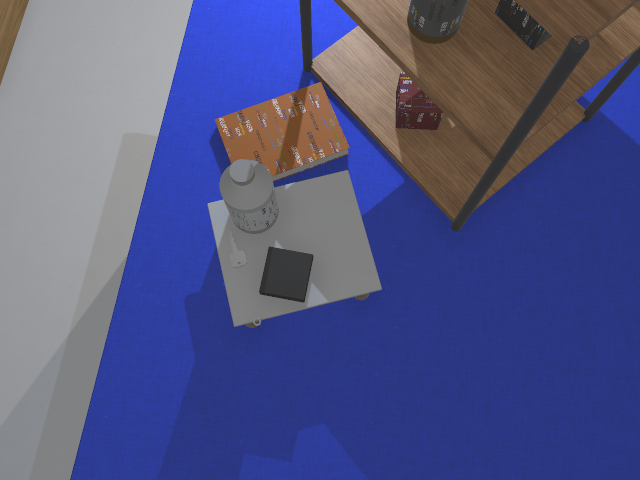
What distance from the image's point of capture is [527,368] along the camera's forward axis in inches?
37.90

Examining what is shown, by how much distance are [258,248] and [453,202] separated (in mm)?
318

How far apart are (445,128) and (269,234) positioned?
1.135ft

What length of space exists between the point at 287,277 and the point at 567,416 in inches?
17.97

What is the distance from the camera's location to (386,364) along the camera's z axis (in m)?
0.965

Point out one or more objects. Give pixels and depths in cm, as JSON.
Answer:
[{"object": "box", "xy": [415, 107], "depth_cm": 99.4}, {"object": "book", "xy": [285, 132], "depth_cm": 104.0}]

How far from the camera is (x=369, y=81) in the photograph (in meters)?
1.075

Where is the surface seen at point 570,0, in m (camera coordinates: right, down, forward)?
(0.209, -0.200, 0.542)

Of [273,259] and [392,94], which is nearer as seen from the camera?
[273,259]

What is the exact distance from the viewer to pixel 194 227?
40.32 inches

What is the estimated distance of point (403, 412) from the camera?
946mm

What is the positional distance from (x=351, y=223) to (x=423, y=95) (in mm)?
237

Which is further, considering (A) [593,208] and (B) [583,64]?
(A) [593,208]

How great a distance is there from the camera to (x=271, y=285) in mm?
893

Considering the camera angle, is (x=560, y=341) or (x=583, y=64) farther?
(x=560, y=341)

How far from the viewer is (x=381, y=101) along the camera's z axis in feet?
3.493

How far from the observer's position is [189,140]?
3.493 ft

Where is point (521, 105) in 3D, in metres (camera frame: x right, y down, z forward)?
(0.245, -0.164, 0.789)
